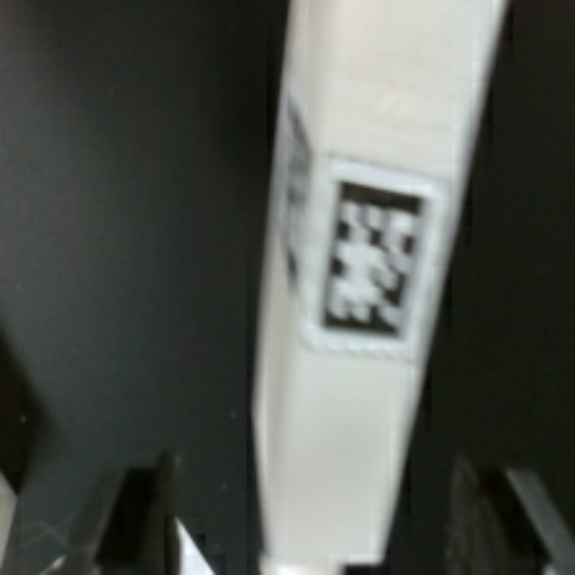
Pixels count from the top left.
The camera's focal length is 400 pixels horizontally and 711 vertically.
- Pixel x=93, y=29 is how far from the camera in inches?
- about 3.5 inches
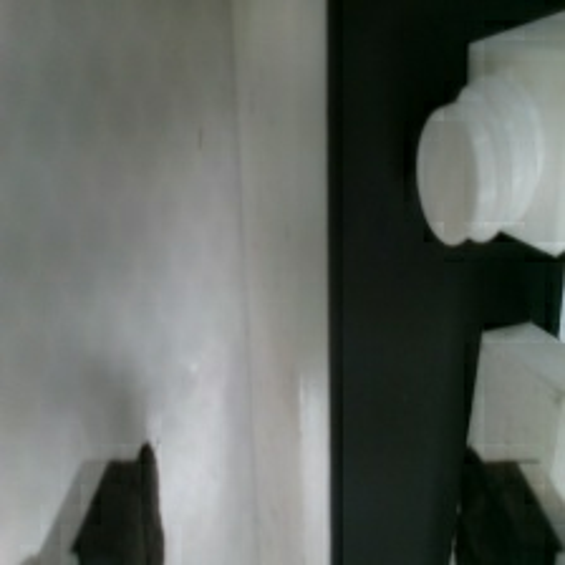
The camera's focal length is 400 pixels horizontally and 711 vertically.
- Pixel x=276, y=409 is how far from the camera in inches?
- about 4.3 inches
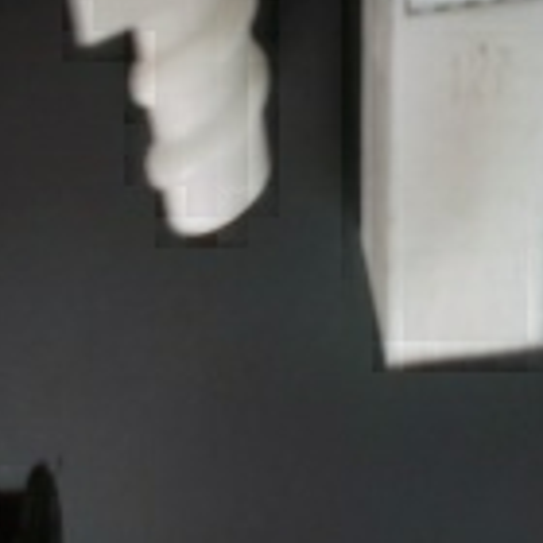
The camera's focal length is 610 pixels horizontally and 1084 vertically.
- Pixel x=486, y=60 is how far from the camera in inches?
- about 4.1 inches
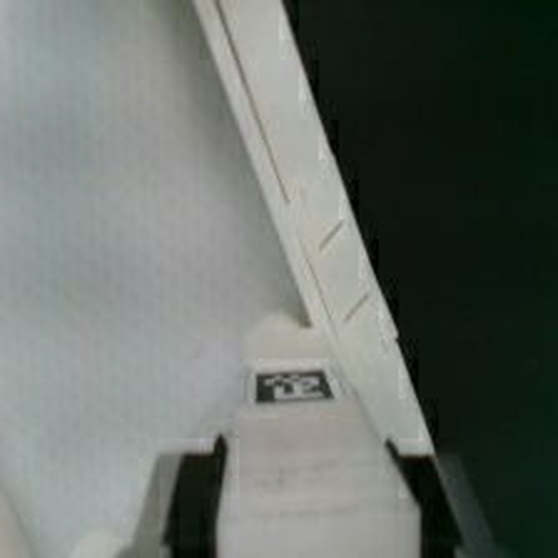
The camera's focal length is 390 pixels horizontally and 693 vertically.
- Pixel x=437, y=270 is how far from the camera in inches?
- about 7.6 inches
